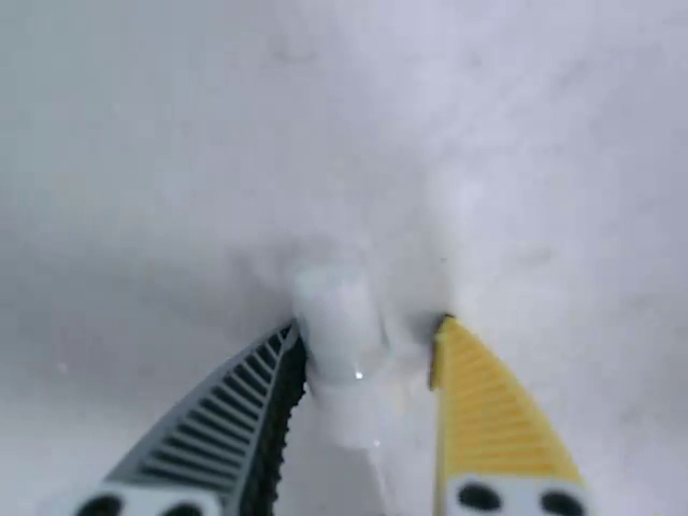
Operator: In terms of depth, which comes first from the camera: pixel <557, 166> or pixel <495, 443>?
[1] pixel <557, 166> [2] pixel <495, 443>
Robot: [2] pixel <495, 443>
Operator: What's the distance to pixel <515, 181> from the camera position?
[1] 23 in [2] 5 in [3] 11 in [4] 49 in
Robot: [2] 5 in
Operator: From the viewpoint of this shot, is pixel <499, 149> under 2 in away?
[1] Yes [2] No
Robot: [2] No
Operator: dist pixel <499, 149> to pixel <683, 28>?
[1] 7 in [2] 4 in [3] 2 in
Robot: [3] 2 in
